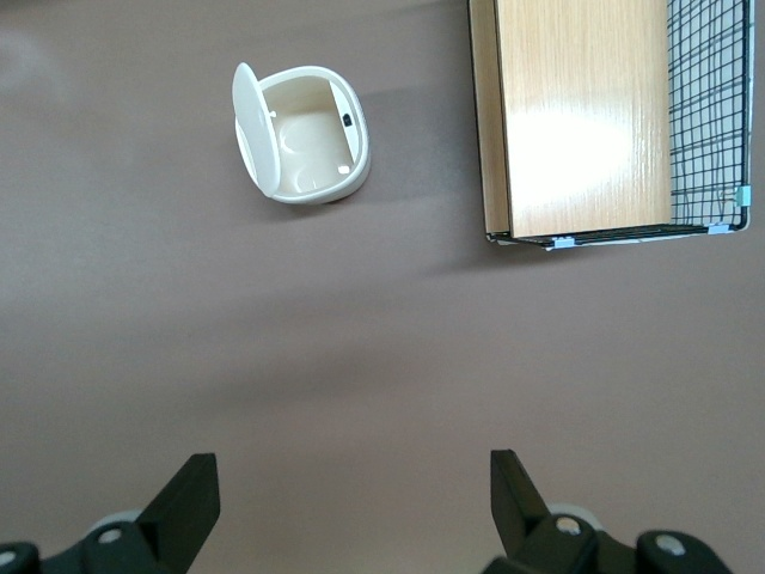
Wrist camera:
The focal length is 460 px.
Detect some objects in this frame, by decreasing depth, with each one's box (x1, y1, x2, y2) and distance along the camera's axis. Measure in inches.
white plastic trash bin: [232, 63, 369, 203]; 23.5 in
light wooden board: [490, 0, 671, 238]; 16.9 in
black wire basket: [490, 0, 754, 249]; 14.7 in

